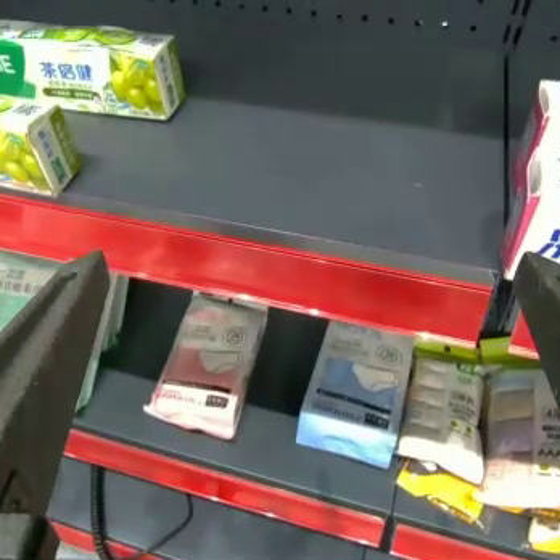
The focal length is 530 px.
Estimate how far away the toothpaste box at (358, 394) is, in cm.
64.7
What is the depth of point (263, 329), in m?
0.762
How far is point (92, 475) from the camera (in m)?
1.032
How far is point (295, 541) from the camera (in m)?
0.951
